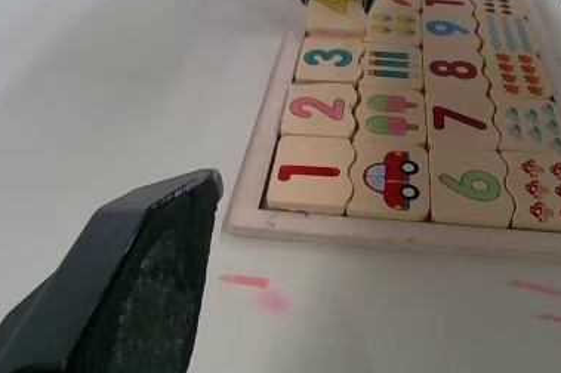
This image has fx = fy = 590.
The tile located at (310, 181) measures 1.1 inches across.
